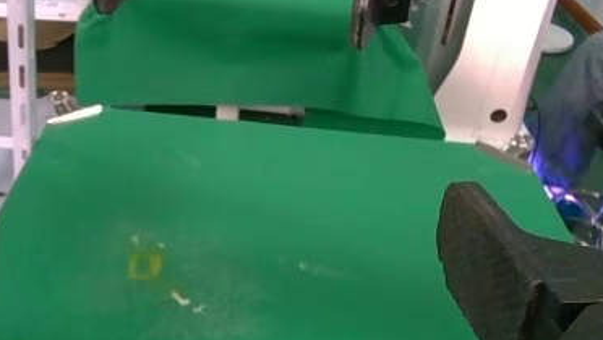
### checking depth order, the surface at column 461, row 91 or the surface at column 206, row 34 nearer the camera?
The surface at column 206, row 34.

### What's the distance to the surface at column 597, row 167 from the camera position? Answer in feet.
8.4ft.

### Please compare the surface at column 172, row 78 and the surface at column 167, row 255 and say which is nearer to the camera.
The surface at column 167, row 255.

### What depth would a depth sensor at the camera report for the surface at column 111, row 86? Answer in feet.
4.6ft.

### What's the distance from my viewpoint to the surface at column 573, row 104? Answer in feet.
7.2ft.

